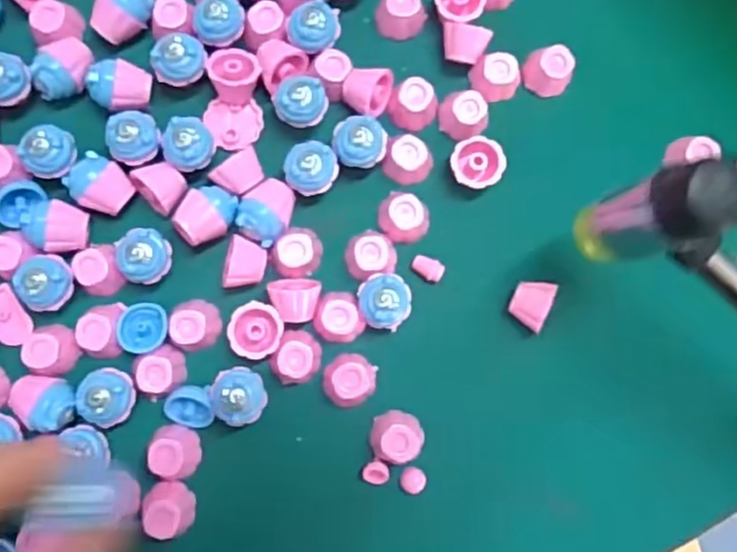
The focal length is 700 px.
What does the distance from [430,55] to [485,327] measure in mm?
116

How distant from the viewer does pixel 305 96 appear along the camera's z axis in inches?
10.42

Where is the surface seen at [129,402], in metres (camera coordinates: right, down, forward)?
(-0.088, 0.047, 0.257)

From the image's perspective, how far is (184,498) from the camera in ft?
0.87

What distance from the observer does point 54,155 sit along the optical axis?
0.849ft

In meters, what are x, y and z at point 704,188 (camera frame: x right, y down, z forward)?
(0.091, -0.024, 0.190)

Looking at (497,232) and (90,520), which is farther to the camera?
(497,232)

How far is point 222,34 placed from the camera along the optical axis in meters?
0.27

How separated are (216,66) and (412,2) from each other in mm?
83

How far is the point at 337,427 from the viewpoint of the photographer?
27.6 cm

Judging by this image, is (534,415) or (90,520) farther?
(534,415)

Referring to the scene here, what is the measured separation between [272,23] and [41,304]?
140 mm

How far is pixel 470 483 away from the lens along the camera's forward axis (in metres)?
0.28

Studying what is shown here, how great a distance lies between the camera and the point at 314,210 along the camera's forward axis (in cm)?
28.1

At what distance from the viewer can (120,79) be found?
0.867 feet

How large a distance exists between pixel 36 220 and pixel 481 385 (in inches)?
7.22

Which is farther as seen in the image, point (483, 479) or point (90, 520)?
point (483, 479)

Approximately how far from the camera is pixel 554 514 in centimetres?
27.5

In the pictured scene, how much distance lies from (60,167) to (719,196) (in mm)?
225

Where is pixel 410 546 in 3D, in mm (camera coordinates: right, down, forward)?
(16, 105, 273)

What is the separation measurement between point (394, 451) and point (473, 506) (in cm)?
4.2
